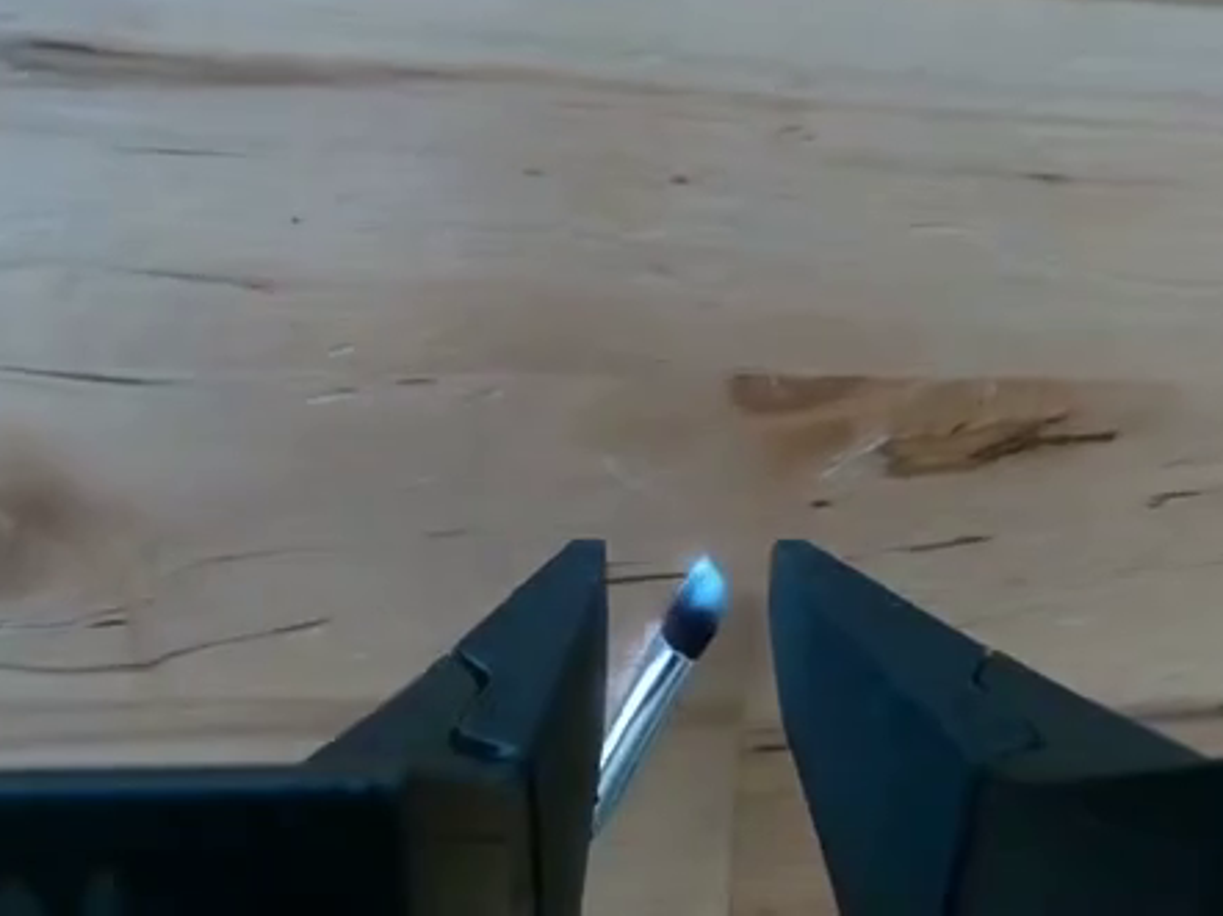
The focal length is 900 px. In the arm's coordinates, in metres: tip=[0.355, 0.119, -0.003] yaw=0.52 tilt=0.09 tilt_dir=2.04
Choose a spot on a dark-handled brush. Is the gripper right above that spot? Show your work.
Dark-handled brush: at (657, 668)
Going straight down, the gripper lands at: (696, 563)
Error right in the picture ≈ -0.005 m
Error up in the picture ≈ -0.015 m
Picture right, in the arm's axes = (cos(yaw), sin(yaw)) = (cos(0.52), sin(0.52)) = (0.868, 0.497)
Picture up, in the arm's axes = (-sin(yaw), cos(yaw)) = (-0.497, 0.868)
Move = error right × picture right + error up × picture up = -0.005 × (0.868, 0.497) + (-0.015) × (-0.497, 0.868) = (0.003, -0.016) m
New position = tip + move = (0.355, 0.119) + (0.003, -0.016) = (0.358, 0.103) m
Distance to move = √(0.003² + (-0.016)²) = 0.016 m
Lined up (within 0.02 m)? 0.016 < 0.02, so yes
